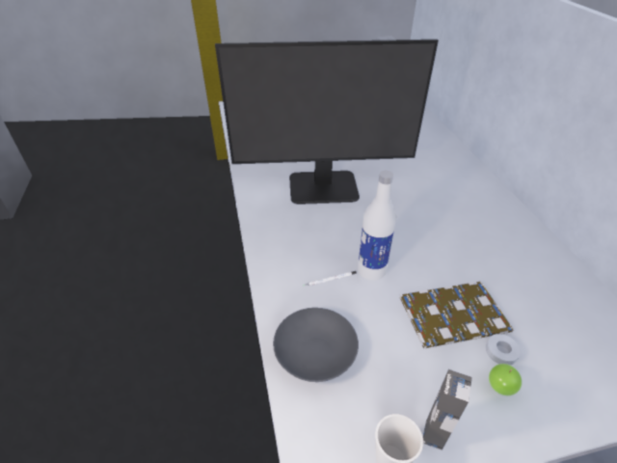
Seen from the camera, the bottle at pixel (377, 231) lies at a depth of 96 cm.
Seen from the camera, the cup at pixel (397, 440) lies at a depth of 75 cm.
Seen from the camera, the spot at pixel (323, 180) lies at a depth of 136 cm.
